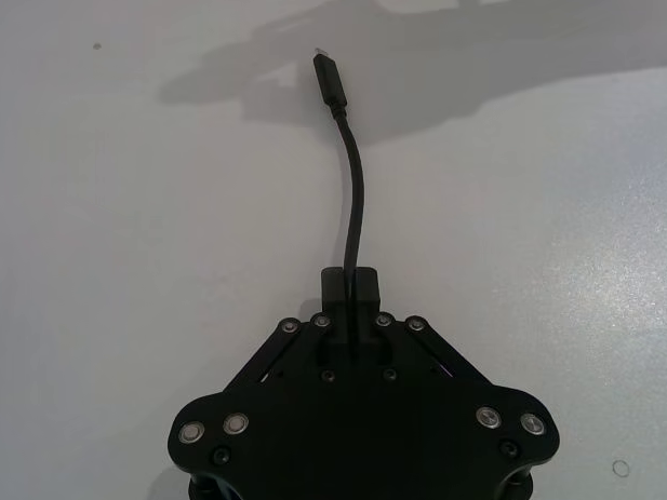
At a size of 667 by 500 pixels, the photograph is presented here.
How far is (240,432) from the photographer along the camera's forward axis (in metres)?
0.103

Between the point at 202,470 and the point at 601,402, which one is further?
the point at 601,402

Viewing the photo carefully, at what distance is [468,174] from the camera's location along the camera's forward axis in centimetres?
20.7

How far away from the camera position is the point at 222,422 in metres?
0.106

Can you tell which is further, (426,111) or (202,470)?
(426,111)

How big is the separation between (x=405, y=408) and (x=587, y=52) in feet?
0.716

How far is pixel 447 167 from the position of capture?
21.0cm

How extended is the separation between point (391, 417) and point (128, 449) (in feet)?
0.436

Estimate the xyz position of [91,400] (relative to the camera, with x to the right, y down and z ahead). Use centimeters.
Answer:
(-10.8, 6.7, 18.9)

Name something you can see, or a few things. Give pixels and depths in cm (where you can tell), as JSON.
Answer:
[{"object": "plug", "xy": [327, 77], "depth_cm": 21.5}, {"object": "data cable", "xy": [356, 196]}]

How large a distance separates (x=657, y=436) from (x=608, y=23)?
0.680 feet

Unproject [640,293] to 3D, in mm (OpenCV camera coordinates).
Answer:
(130, 18, 178)

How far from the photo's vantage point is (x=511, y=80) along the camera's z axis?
0.221 m

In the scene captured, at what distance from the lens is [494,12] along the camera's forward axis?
23.6 centimetres

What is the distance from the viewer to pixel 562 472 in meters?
0.155

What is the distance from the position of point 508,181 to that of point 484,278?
1.99 inches

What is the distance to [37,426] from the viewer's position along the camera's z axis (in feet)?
0.613
